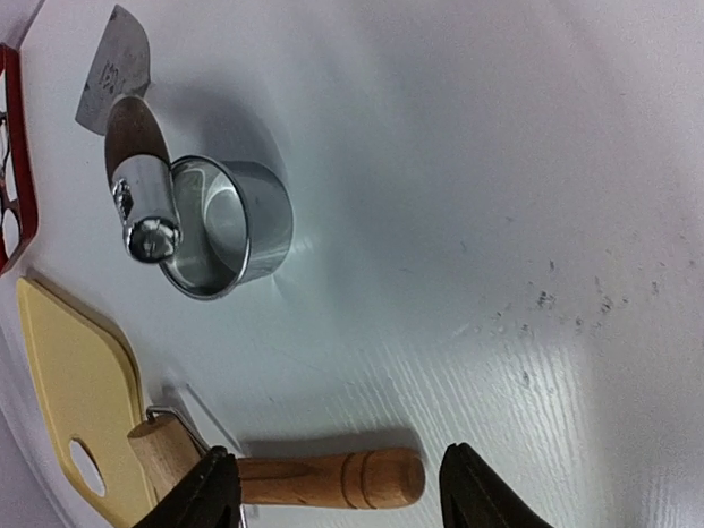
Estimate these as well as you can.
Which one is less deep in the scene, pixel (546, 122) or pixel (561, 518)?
Pixel (546, 122).
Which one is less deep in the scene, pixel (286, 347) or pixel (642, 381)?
Pixel (642, 381).
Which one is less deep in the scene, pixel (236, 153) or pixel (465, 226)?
Pixel (465, 226).
